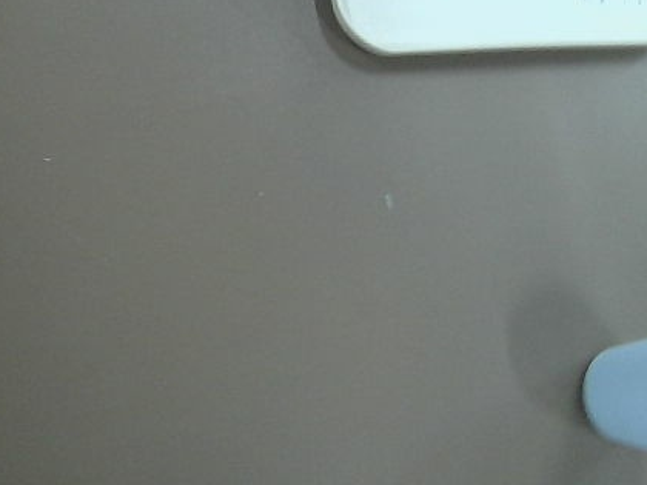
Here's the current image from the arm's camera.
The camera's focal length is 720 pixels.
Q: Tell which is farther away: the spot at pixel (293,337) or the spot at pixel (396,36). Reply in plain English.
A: Between the spot at pixel (293,337) and the spot at pixel (396,36), the one lying at greater depth is the spot at pixel (396,36).
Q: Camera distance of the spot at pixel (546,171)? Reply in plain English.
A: The spot at pixel (546,171) sits 0.483m from the camera.
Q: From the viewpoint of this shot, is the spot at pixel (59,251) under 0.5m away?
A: Yes.
